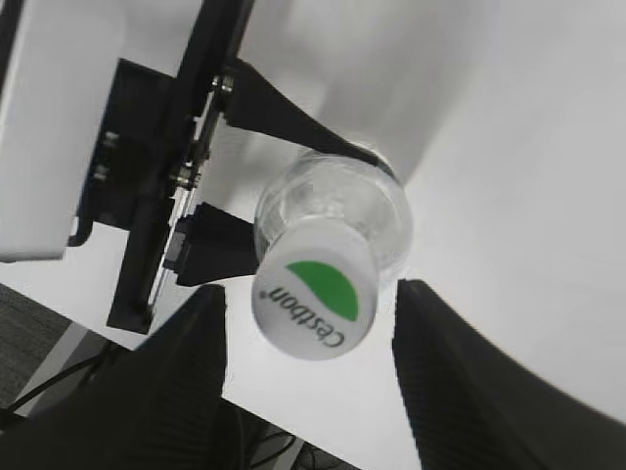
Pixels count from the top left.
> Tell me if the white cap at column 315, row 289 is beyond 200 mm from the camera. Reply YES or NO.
NO
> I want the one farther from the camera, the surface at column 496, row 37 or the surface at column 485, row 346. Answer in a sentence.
The farther one is the surface at column 496, row 37.
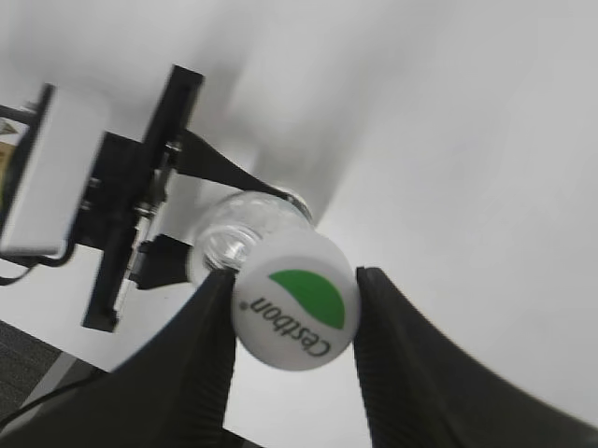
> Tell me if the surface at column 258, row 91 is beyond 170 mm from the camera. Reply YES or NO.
YES
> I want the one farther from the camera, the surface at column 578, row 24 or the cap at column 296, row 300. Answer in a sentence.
The farther one is the surface at column 578, row 24.
